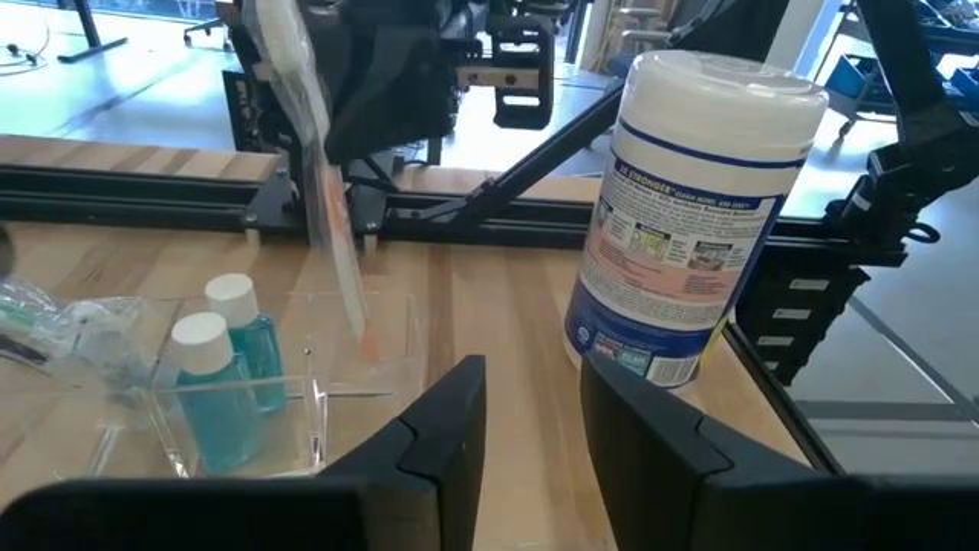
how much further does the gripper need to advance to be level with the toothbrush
11.9 cm
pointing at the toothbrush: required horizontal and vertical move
left by 9.1 cm / up by 7.3 cm
